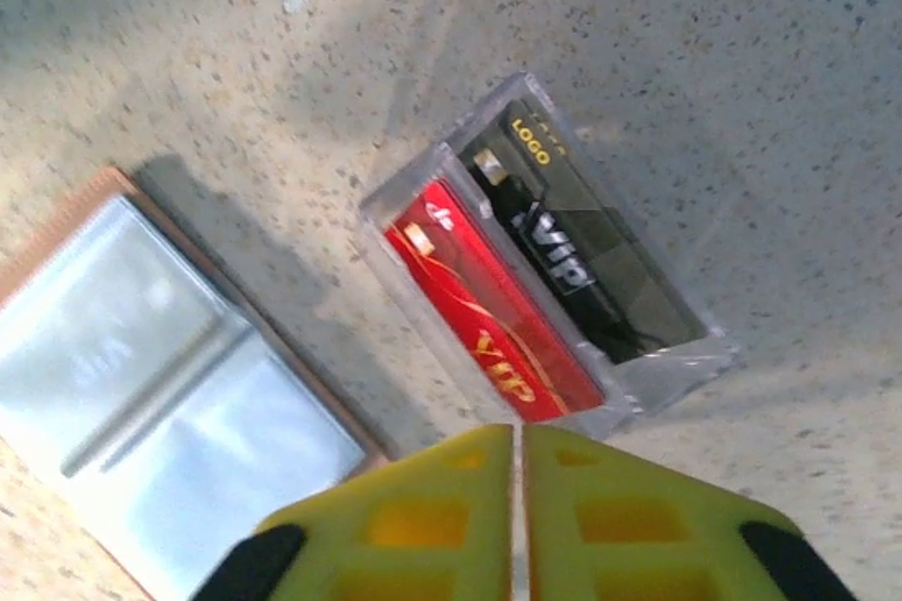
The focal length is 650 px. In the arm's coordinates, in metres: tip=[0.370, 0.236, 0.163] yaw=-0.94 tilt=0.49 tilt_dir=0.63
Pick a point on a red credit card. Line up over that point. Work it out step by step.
Red credit card: at (475, 289)
Going straight down, the gripper lands at: (516, 339)
Gap right in the image: about -0.012 m
Gap up in the image: about 0.015 m
Image right, in the arm's axes = (cos(yaw), sin(yaw)) = (cos(-0.94), sin(-0.94)) = (0.590, -0.808)
Image up, in the arm's axes = (-sin(yaw), cos(yaw)) = (0.808, 0.590)
Move = gap right * image right + gap up * image up = -0.012 * (0.590, -0.808) + 0.015 * (0.808, 0.590) = (0.005, 0.019) m
New position = tip + move = (0.370, 0.236) + (0.005, 0.019) = (0.375, 0.255) m
Distance to move = sqrt(0.005^2 + 0.019^2) = 0.01965 m
Lined up before the move (within 0.02 m)? 0.01965 < 0.02, so yes
